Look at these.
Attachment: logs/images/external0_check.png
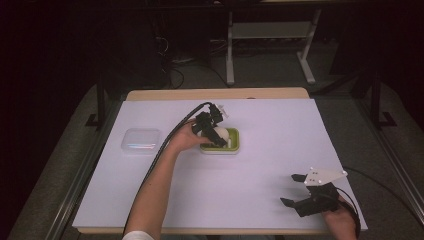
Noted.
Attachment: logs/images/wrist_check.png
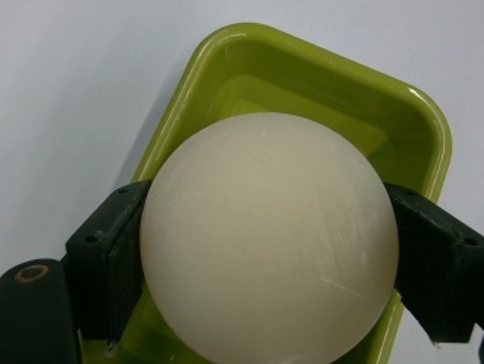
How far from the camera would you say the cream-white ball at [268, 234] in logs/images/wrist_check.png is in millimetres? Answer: The depth is 73 mm.
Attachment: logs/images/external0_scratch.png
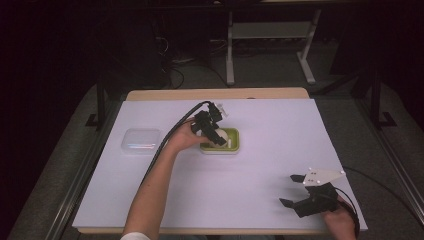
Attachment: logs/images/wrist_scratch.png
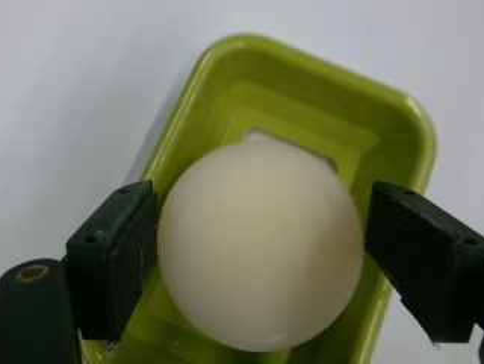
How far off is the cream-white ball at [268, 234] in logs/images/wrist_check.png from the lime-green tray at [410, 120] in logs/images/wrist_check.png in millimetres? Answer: They're about 75 mm apart.
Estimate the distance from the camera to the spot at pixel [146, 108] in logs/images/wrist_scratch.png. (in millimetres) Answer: Estimated at 150 mm.
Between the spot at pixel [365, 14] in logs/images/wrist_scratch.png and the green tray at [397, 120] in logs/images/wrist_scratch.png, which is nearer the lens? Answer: Should be the green tray at [397, 120] in logs/images/wrist_scratch.png.
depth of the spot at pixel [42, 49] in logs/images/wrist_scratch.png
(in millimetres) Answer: 152 mm.
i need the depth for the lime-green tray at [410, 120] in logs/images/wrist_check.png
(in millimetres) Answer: The depth is 115 mm.
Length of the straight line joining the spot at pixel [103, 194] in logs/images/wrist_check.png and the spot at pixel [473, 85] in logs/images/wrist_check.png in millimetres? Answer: About 175 mm, straight-line.
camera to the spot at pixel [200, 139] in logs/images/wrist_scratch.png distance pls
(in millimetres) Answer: Looks like 131 mm.
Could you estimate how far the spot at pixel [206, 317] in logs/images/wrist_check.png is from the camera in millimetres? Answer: Approximately 72 mm.
